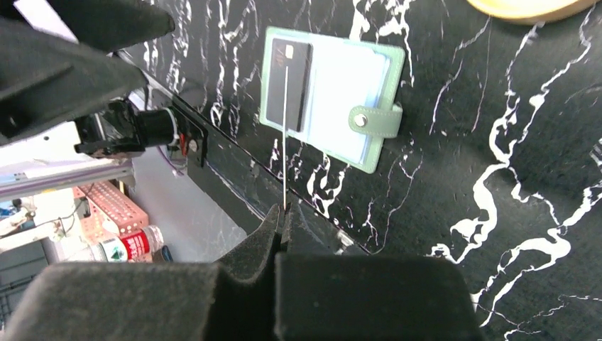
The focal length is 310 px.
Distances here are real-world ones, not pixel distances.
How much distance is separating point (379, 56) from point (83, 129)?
41.1cm

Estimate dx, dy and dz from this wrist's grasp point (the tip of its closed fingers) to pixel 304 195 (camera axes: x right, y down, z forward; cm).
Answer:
(1.2, 0.7, 19.6)

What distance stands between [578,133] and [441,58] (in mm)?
92

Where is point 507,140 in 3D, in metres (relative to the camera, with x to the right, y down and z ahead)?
(0.133, -0.022, 0.197)

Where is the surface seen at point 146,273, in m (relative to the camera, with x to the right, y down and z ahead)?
(-0.016, 0.011, 0.032)

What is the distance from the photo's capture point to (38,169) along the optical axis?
2.267 feet

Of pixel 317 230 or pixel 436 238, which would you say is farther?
pixel 317 230

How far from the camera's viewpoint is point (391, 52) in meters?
0.237

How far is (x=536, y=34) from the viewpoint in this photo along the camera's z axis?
0.575 feet

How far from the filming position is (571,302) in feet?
0.626

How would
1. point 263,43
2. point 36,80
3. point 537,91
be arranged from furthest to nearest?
point 263,43 > point 537,91 > point 36,80

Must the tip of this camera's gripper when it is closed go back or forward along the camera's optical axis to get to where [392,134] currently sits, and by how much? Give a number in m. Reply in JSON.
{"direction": "forward", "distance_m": 0.091}

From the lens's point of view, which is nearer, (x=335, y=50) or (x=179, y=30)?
(x=335, y=50)

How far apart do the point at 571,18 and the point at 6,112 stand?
30.5 cm

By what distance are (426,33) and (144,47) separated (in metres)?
0.543

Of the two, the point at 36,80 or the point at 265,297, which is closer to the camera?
the point at 265,297

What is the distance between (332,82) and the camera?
0.275 m

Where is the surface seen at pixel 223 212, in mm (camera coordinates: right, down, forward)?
(-124, 61, 493)

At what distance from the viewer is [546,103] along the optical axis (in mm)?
178

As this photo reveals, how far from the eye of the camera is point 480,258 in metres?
0.225

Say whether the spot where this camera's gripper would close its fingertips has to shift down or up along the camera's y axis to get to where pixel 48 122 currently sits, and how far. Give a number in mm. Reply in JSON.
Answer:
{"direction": "up", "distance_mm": 46}

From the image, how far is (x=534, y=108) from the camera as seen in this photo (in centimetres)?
18.3

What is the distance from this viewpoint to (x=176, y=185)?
2.010 feet

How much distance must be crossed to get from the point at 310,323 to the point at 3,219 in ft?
5.041

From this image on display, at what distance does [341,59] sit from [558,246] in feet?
0.677

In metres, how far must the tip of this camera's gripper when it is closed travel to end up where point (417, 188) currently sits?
0.142

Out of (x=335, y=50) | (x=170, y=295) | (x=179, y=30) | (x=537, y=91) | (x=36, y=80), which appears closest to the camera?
(x=170, y=295)
